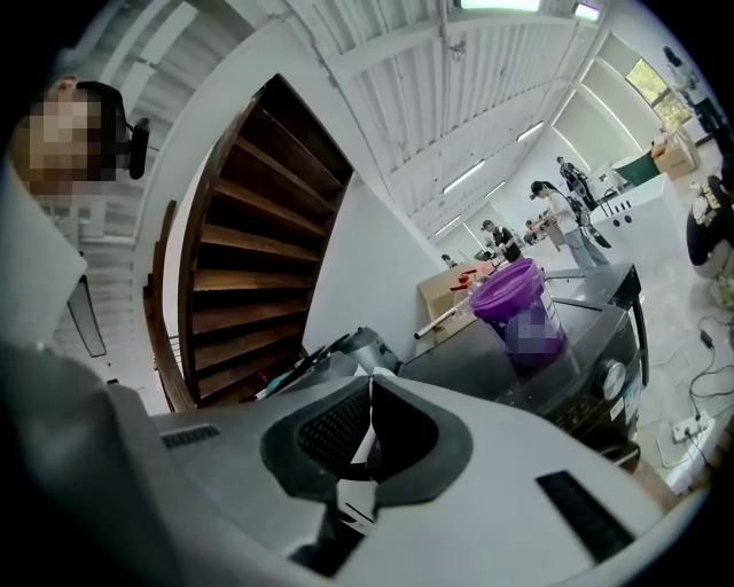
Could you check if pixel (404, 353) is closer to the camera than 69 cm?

No

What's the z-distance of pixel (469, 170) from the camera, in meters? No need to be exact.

2.96 m

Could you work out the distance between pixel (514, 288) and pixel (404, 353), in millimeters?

1600 mm

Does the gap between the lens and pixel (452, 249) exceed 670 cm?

No

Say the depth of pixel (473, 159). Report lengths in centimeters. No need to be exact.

291 cm

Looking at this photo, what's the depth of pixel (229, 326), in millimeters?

1016 mm

